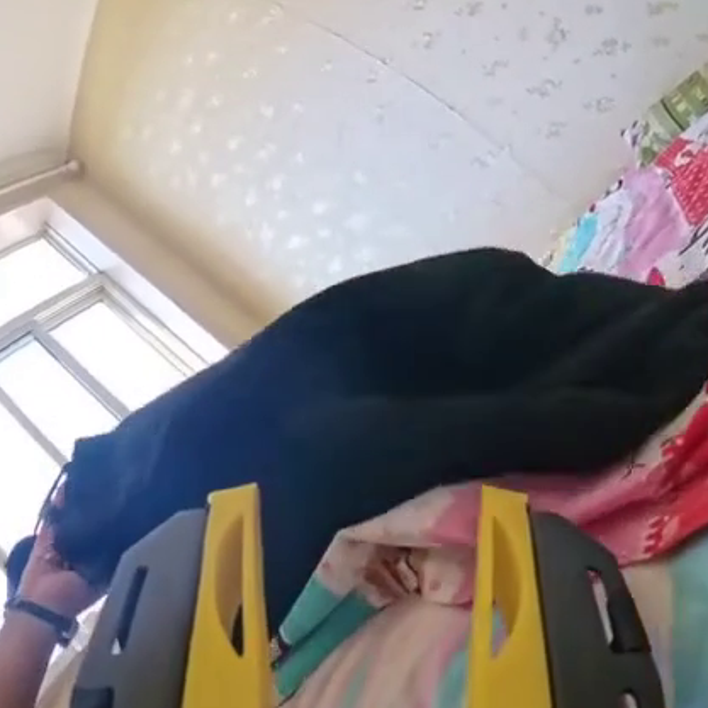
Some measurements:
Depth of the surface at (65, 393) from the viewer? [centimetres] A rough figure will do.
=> 218 centimetres
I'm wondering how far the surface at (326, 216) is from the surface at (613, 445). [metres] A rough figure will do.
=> 2.17 metres
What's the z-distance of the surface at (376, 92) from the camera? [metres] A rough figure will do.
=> 1.84 metres
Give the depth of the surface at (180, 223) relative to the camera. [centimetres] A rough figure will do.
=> 269 centimetres
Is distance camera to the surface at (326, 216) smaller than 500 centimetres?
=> Yes
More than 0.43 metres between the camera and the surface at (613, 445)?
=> No
